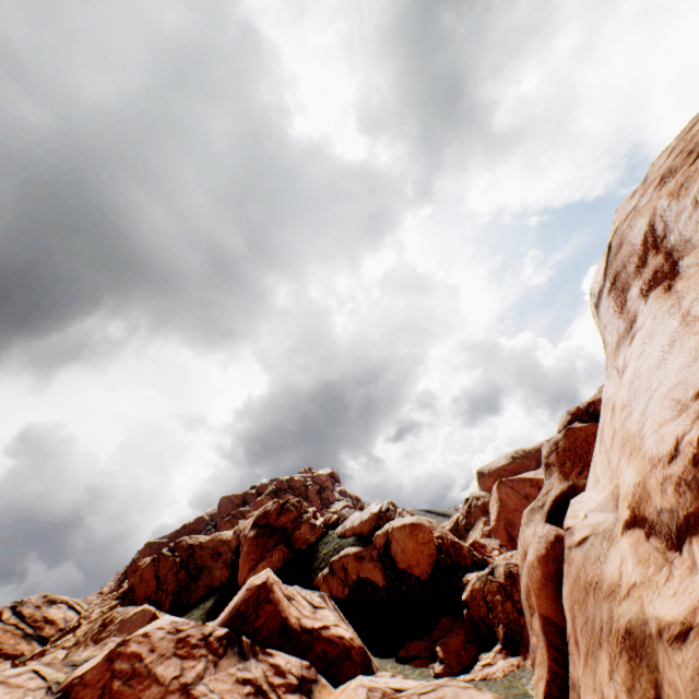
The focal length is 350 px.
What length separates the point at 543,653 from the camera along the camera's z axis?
420 inches

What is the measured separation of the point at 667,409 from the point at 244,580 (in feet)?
183

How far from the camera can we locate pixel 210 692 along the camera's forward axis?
1052 cm

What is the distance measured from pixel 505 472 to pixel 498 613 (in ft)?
172

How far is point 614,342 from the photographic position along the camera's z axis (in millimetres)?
9445

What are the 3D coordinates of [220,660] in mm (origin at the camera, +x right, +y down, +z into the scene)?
(-4348, 10440, 11742)

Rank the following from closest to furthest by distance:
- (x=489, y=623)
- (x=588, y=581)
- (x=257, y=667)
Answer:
(x=588, y=581) < (x=257, y=667) < (x=489, y=623)

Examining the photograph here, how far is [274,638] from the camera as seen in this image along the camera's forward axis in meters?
14.8

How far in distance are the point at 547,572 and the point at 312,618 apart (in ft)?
38.7

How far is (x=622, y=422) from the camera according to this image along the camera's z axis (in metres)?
7.29

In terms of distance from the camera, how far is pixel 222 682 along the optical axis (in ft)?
36.2

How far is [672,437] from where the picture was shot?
5273 mm

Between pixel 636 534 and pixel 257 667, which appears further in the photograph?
pixel 257 667

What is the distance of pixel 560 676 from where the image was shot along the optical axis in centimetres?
933

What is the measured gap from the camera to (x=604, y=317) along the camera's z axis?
1024 cm

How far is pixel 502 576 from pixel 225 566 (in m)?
46.8

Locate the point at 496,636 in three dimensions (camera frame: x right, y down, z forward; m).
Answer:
(10.49, 20.47, 24.95)

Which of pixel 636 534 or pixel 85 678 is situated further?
pixel 85 678

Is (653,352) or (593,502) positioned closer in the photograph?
(653,352)

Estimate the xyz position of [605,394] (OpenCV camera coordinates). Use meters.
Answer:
(6.71, 1.19, 9.16)

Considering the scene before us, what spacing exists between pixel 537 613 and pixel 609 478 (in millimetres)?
5571

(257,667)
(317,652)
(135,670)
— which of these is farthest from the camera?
(317,652)

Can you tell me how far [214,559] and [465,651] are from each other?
1916 inches
